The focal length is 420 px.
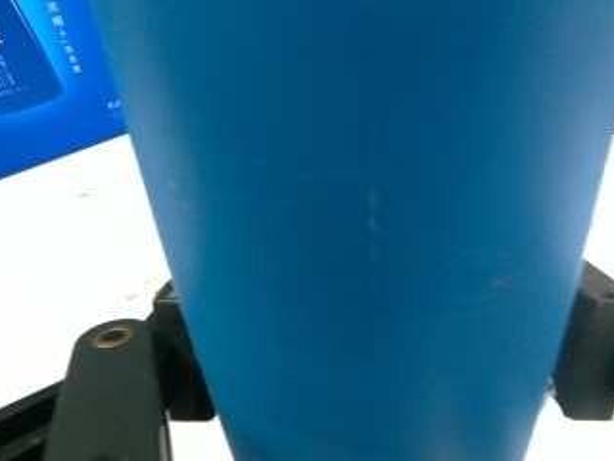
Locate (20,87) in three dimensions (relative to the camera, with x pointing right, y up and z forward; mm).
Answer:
(-215, 108, 327)

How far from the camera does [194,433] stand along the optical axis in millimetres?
142

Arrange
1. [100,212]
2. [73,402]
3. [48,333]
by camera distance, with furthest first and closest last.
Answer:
[100,212] > [48,333] > [73,402]

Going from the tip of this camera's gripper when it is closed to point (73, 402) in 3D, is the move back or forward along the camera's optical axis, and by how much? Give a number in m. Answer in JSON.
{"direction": "back", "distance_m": 0.054}

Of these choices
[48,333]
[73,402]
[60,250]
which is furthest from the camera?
[60,250]

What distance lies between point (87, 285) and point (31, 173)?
176 mm

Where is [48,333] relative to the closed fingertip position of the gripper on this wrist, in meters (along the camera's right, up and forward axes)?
(-0.133, -0.040, 0.085)

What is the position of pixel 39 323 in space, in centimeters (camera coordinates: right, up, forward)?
(-12.4, -4.3, 20.2)

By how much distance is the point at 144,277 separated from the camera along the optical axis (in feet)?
0.73

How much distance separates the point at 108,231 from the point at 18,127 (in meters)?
0.15

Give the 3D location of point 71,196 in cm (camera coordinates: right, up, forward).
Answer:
(-16.5, 2.4, 30.4)

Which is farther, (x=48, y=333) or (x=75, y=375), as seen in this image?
(x=48, y=333)

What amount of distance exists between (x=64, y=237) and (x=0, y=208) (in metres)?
0.08

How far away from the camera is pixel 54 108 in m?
0.35

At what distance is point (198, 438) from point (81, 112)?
317mm

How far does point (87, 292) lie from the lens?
21.7 centimetres

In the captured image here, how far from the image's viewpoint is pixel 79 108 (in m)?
0.36

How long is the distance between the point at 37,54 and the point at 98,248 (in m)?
0.18

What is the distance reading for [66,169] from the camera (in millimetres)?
344

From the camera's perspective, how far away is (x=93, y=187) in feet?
1.03

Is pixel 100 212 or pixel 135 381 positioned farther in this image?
pixel 100 212

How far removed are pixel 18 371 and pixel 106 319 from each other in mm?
37

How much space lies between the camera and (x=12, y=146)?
339 millimetres

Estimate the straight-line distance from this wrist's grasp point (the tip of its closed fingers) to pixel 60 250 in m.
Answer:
0.21

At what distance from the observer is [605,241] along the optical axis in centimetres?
20.3

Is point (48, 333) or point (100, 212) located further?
point (100, 212)
